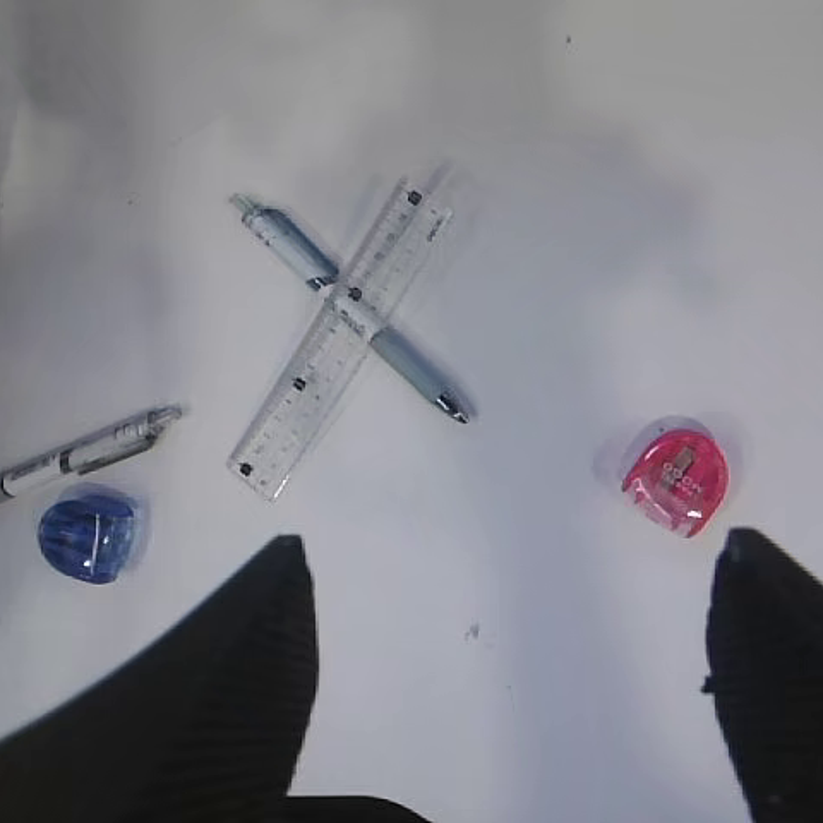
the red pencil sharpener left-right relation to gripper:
right
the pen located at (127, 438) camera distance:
396 mm
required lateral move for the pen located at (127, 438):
left
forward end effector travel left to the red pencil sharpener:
193 mm
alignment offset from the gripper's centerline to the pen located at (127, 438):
left: 172 mm and down: 116 mm
